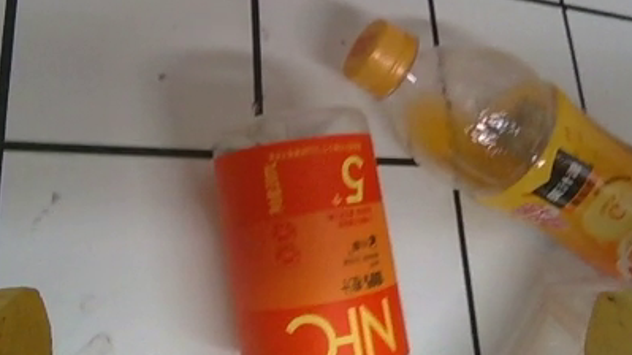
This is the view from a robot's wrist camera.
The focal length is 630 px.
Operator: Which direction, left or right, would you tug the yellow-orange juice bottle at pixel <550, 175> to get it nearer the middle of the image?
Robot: Left
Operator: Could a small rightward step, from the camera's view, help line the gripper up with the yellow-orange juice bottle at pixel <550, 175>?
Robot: Yes
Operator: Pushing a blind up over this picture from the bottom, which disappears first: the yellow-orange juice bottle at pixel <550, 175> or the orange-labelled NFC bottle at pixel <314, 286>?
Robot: The orange-labelled NFC bottle
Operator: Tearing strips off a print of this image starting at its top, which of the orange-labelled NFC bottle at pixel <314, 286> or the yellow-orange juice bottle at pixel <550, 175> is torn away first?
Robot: The yellow-orange juice bottle
